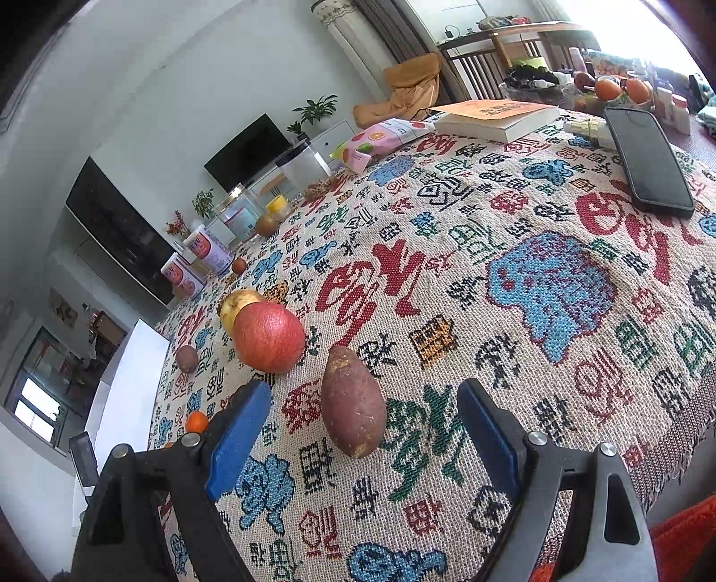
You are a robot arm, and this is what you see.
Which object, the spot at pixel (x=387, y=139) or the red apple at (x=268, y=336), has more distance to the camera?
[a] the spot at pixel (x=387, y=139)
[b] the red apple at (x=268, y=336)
a
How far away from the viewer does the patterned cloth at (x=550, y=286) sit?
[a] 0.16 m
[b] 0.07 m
a
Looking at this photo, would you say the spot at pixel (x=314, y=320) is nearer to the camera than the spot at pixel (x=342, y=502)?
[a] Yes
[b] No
b
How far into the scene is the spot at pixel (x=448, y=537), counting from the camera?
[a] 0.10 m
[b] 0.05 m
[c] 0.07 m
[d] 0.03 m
a
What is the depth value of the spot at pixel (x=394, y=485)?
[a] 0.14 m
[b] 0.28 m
a
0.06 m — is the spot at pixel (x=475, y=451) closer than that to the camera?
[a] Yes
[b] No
b
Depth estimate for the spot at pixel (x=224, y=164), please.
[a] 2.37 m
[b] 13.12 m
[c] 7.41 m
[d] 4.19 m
a
